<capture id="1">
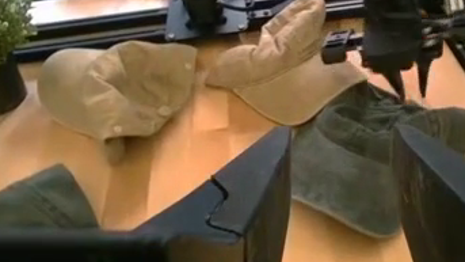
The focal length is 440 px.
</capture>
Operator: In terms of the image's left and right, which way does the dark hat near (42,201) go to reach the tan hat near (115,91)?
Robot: Right.
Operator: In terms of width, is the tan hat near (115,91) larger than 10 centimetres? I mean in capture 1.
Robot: Yes.
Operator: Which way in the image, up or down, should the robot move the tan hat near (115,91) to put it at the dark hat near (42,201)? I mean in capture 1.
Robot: Down.
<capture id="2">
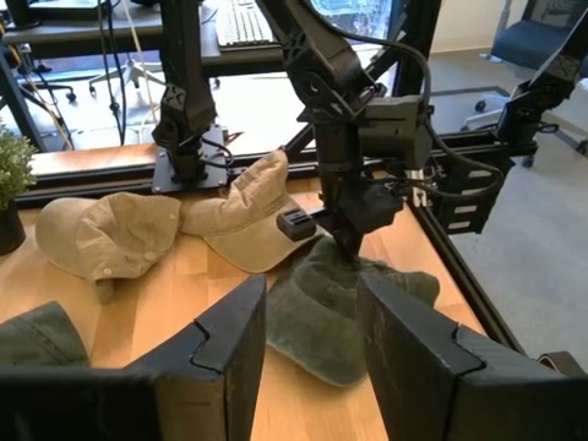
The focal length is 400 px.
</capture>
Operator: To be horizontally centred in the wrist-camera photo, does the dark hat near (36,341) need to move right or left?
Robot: Right.
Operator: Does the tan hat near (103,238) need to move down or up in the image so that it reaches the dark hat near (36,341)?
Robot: Down.
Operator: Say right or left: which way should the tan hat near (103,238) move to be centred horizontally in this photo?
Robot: Right.
